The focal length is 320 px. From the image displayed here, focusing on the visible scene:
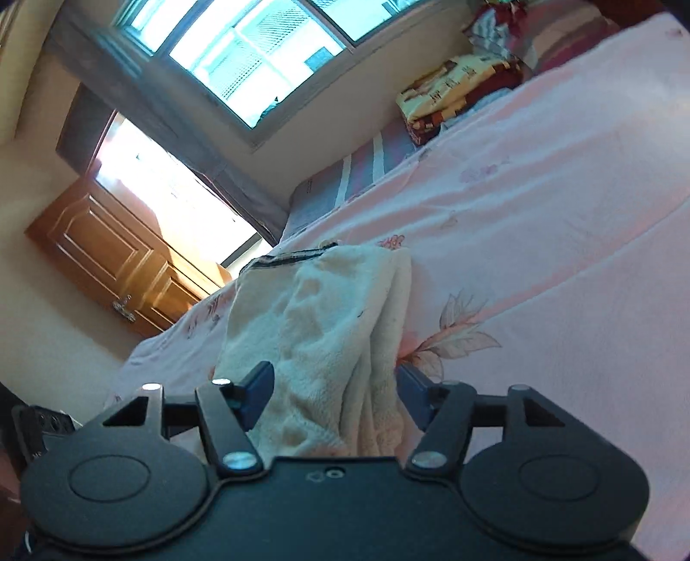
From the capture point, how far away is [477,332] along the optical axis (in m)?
0.20

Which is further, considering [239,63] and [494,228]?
[239,63]

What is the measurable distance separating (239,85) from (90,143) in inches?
53.09

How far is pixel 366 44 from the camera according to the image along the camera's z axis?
4.423ft

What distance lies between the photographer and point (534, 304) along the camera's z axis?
17.5cm

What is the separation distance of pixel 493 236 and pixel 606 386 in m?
0.15

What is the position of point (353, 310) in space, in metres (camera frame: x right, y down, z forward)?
(0.011, 0.011, 0.217)

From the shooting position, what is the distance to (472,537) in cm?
3.6

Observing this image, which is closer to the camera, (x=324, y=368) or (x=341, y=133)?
(x=324, y=368)

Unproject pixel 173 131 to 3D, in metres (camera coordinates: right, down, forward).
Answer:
(-0.988, -0.980, 1.568)

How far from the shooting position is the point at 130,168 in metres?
2.32

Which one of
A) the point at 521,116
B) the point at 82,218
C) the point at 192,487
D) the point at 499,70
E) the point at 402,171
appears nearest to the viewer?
the point at 192,487

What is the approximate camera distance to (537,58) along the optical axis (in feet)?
2.32

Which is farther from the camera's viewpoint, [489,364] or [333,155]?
[333,155]

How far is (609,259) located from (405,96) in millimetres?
1521

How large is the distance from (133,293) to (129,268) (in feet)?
0.68

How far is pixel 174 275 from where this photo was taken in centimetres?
235.7

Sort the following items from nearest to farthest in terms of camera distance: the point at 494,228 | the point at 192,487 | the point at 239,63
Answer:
the point at 192,487 → the point at 494,228 → the point at 239,63

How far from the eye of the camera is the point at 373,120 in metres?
1.61

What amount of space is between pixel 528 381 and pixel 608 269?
8.7cm

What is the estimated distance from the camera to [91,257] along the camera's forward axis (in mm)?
1832

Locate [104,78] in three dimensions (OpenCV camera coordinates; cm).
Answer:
(-146.9, -136.2, 126.2)
